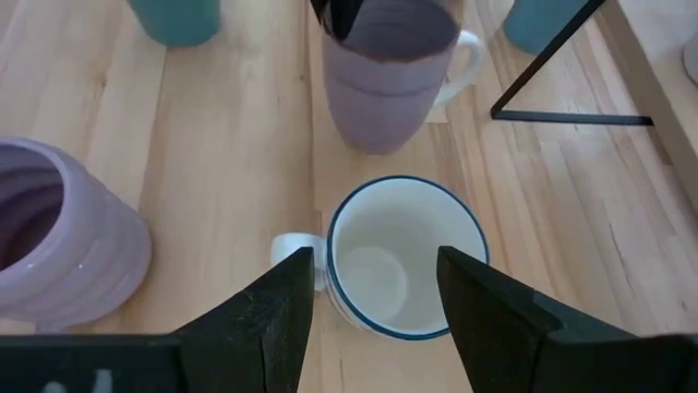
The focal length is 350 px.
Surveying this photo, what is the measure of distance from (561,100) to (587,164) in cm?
7.9

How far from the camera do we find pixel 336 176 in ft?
1.022

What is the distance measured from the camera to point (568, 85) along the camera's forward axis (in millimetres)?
401

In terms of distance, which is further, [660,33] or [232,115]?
[232,115]

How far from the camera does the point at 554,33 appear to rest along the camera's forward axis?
378mm

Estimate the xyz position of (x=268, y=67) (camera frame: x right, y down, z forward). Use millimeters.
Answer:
(-77, -130, 349)

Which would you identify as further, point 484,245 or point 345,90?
point 345,90

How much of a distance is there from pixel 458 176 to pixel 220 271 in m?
0.222

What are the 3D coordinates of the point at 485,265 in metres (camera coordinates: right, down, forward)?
(0.035, 0.017, 0.090)

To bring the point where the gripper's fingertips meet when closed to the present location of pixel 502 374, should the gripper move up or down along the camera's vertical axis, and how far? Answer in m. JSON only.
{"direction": "down", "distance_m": 0.017}

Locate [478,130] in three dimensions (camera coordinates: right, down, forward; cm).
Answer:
(13.2, -6.9, 35.6)

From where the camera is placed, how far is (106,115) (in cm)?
30.2

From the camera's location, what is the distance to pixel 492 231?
0.313 metres

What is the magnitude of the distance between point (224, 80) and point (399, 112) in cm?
18.7

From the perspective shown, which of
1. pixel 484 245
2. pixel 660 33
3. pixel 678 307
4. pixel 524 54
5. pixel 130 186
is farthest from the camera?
pixel 524 54

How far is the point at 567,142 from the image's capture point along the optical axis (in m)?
0.367

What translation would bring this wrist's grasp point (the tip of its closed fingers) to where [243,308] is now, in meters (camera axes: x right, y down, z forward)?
(-0.030, 0.002, -0.042)

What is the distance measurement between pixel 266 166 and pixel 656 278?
0.364m

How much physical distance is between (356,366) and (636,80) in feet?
0.856

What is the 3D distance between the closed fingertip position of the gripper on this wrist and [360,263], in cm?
17.7

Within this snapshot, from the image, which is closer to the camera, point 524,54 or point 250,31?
point 250,31

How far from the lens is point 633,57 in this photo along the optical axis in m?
0.220

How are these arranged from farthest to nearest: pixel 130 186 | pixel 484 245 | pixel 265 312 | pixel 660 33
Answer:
pixel 130 186 > pixel 660 33 > pixel 484 245 > pixel 265 312

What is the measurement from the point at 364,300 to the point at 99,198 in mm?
186

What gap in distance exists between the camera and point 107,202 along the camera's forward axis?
200 millimetres

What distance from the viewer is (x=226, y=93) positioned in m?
0.329

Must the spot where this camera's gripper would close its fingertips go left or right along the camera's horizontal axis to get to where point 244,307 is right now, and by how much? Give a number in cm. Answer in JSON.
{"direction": "left", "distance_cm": 3.0}
